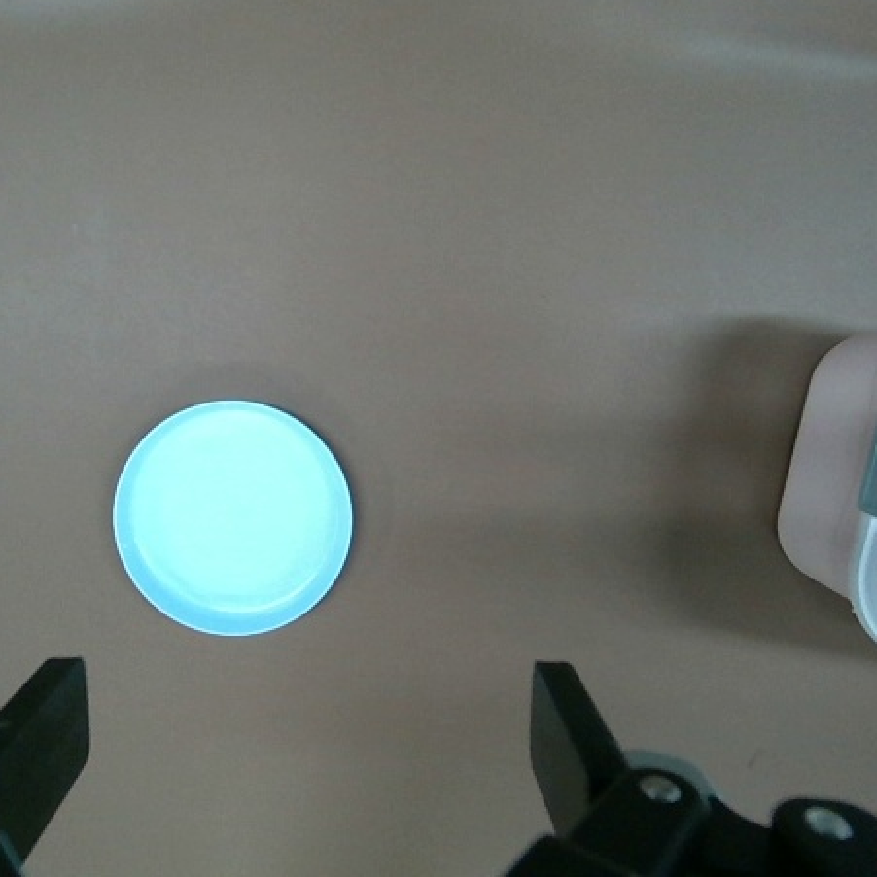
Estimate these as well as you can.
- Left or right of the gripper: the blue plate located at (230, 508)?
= left
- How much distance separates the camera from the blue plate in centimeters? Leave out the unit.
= 60.1
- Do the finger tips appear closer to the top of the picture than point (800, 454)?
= no
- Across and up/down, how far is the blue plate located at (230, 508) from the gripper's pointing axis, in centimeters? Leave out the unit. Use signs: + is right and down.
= (-9.1, 4.8)
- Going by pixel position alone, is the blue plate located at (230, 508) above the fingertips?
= yes
